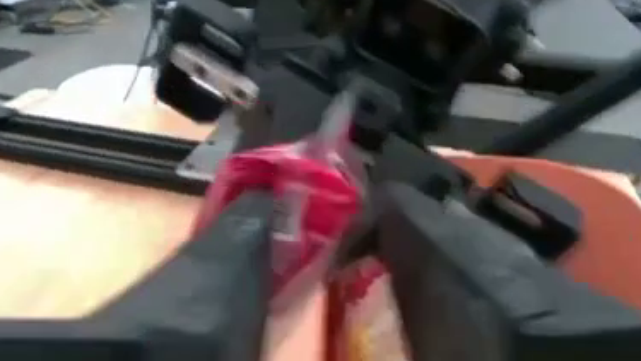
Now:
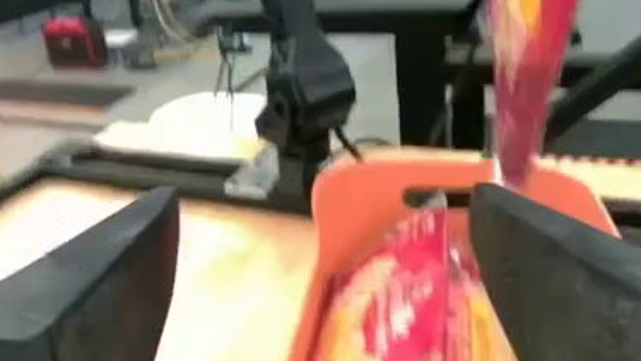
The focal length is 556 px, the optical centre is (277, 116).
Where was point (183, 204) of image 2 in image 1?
[127, 190]
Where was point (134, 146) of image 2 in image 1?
[58, 117]
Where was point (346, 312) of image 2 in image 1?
[377, 336]
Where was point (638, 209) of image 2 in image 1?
hidden
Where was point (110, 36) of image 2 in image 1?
out of view
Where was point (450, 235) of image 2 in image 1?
hidden
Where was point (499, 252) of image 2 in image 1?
on the gripper
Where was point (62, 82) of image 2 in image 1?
out of view
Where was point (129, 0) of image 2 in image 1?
out of view
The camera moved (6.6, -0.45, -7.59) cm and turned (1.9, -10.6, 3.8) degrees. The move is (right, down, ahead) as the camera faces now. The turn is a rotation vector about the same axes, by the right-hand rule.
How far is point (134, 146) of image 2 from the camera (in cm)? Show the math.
Same point in image 1: (58, 117)
Lens distortion: small
With the camera's turn undone = (58, 117) rotated by (-1.9, 10.6, -3.8) degrees = (171, 145)
Parallax in x = 171 − 134 = 37 px
Pixels from centre = 171 − 277 = -106 px
Depth = (focal length × move right − pixels from centre × move ahead) ÷ parallax = (556 × 6.6 − (-106) × (-7.59)) ÷ 37 = (3669.6 − 804.54) ÷ 37 = 2865.06 ÷ 37 = 77.4 cm
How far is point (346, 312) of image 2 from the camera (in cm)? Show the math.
Same point in image 1: (377, 336)
Lens distortion: small
With the camera's turn undone = (377, 336) rotated by (-1.9, 10.6, -3.8) degrees = (507, 359)
Parallax in x = 507 − 346 = 161 px
Pixels from centre = 507 − 277 = 230 px
Depth = (focal length × move right − pixels from centre × move ahead) ÷ parallax = (556 × 6.6 − 230 × (-7.59)) ÷ 161 = (3669.6 − (-1745.7)) ÷ 161 = 5415.3 ÷ 161 = 33.6 cm
